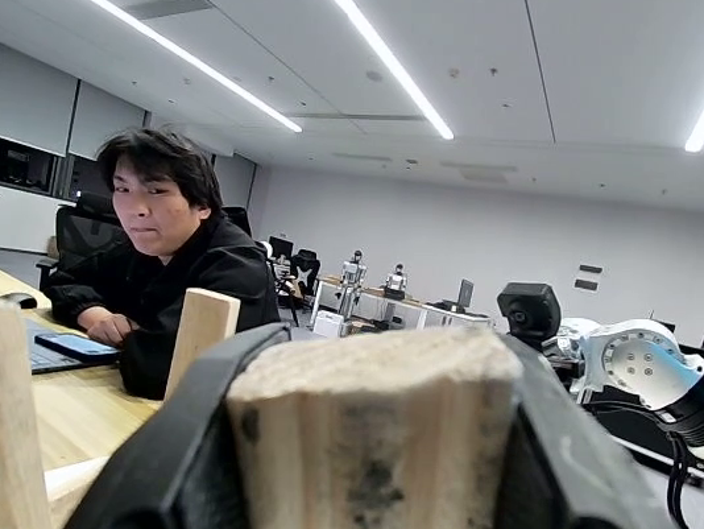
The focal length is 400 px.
- If I'm looking through this camera, how far away is pixel (574, 479)?
- 5.0 cm
- If I'm looking through this camera, how far away is pixel (219, 397)?
- 6.4 cm
- If I'm looking through this camera, how far away is pixel (61, 289)?
- 91.2 cm
- If I'm looking through this camera, how far away is pixel (117, 364)?
- 75.5 cm
- If I'm looking through this camera, how far away is pixel (676, 412)?
- 32.8 cm
- If I'm looking through this camera, how far away is pixel (489, 441)?
- 6.1 cm
- Work out how far pixel (574, 479) is from pixel (117, 364).
- 86.5 cm
- Tell me the distance from the viewpoint to pixel (265, 428).
- 6.3 cm
